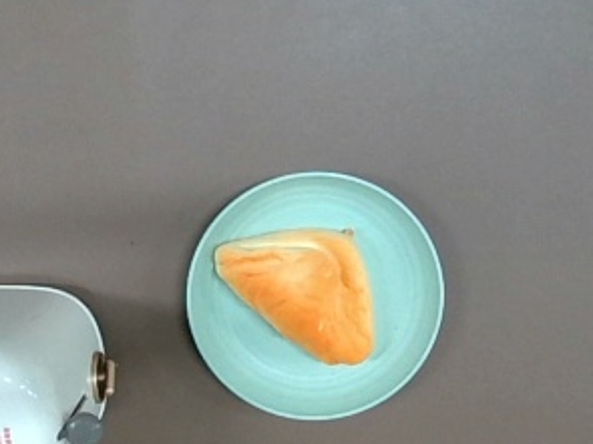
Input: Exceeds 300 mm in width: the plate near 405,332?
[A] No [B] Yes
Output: [A]
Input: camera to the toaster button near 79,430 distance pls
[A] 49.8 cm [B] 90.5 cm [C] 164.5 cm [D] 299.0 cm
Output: [A]
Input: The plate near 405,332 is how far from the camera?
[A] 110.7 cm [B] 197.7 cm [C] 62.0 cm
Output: [C]
